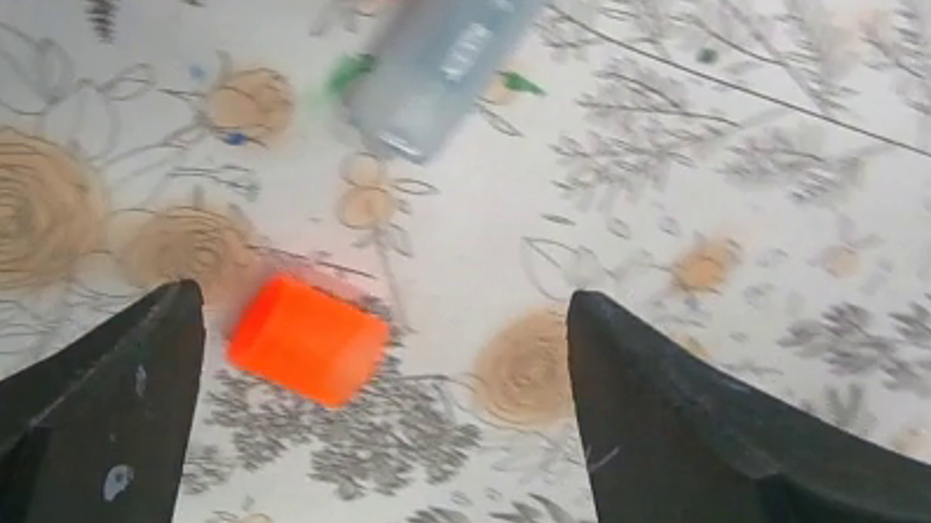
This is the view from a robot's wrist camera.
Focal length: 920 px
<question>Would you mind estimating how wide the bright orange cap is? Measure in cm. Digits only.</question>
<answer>2.4</answer>
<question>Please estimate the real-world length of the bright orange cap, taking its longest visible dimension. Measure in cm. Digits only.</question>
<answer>3.5</answer>
